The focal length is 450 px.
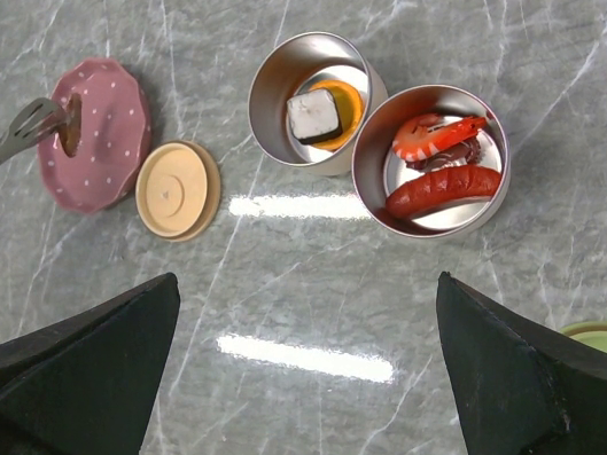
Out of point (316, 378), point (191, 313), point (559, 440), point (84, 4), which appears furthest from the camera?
point (84, 4)

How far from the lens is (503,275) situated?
360 millimetres

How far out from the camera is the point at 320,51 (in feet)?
1.32

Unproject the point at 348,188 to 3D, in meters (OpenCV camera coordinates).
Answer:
(0.042, -0.037, 0.427)

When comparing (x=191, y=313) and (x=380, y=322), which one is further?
(x=191, y=313)

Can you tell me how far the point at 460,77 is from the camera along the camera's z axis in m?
0.38

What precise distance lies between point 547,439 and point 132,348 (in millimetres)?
95

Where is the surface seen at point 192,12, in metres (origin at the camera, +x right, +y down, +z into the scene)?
(-0.130, -0.252, 0.529)

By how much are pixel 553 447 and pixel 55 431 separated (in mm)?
88

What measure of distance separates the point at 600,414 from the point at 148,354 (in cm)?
10.7

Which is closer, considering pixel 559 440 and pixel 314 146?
pixel 559 440

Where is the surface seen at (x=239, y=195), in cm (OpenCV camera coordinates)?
(-6.8, -3.4, 48.4)

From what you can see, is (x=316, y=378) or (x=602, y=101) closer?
(x=602, y=101)

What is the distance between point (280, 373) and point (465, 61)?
33.8 centimetres

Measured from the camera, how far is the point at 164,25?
0.55 m

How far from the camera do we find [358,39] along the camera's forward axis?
0.43 m

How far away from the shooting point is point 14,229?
665 millimetres

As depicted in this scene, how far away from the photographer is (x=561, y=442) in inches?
2.73

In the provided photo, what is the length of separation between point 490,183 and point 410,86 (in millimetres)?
122

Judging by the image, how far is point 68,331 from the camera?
96 mm

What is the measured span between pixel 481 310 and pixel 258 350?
0.38 metres

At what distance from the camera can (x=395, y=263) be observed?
1.320ft

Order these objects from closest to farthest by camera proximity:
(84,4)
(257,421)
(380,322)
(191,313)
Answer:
(380,322)
(257,421)
(191,313)
(84,4)
